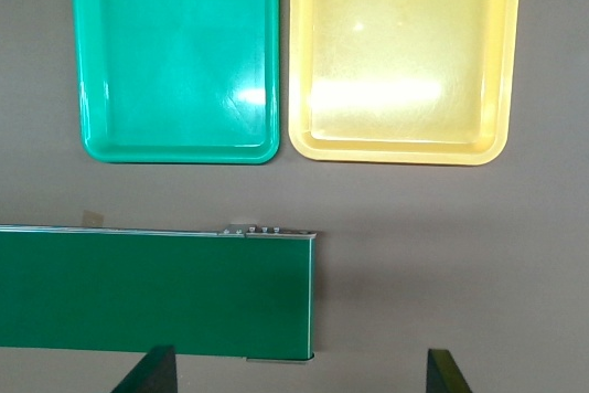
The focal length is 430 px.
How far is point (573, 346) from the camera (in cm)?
57.0
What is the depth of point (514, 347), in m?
0.574
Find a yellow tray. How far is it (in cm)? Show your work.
Pixel: (403, 25)
Edges: (291, 48), (513, 51)
Size in pixels = sqrt((513 - 291)^2 + (51 - 48)^2) = 222 px
True size: about 26.4 cm
Distance = focal length * true size / size in pixels = 430 * 26.4 / 222 = 51.1 cm
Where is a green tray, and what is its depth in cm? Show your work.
Pixel: (178, 13)
Edges: (76, 50), (278, 50)
Size in pixels = 278 - 76 = 202 px
True size: about 25.2 cm
Distance = focal length * true size / size in pixels = 430 * 25.2 / 202 = 53.6 cm
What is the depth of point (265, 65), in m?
0.535
